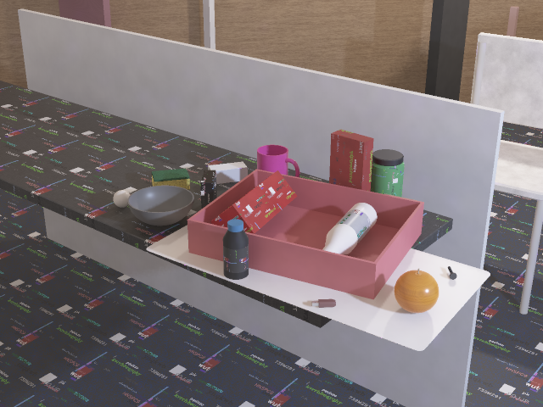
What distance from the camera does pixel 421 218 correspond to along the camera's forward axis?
1670mm

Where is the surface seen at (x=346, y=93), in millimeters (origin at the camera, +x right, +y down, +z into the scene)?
(195, -286, 2050)

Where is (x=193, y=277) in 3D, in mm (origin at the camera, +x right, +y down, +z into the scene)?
(-270, 255, 2709)

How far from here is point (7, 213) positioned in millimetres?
3439

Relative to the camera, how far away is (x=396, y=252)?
153.8 cm

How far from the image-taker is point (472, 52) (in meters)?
4.57

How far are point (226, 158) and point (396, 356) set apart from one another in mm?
746

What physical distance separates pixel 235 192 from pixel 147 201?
0.21 metres

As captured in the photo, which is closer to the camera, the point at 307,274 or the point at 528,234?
the point at 307,274

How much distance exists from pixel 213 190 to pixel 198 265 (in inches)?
9.40

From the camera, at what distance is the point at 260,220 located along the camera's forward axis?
1613mm

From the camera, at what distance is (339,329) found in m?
2.35

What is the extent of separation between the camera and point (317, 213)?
178.1 cm

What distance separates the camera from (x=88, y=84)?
107.14 inches

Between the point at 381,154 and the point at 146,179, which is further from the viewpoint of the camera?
the point at 146,179

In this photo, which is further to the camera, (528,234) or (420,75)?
(420,75)

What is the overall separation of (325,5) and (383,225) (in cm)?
278.9
